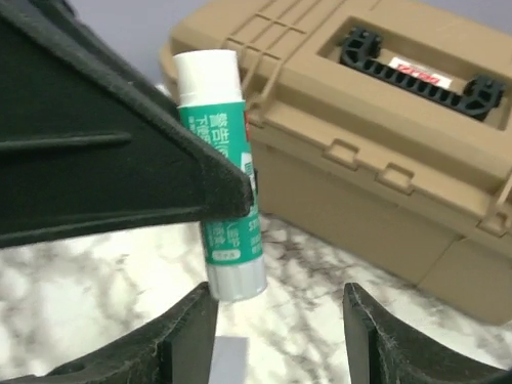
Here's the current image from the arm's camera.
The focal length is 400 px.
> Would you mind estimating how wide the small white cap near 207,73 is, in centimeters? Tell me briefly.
About 1.7 centimeters, judging by the image.
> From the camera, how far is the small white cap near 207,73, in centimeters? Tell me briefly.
Depth: 10.8 centimeters.
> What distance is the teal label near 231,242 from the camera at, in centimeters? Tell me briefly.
Looks like 12.1 centimeters.
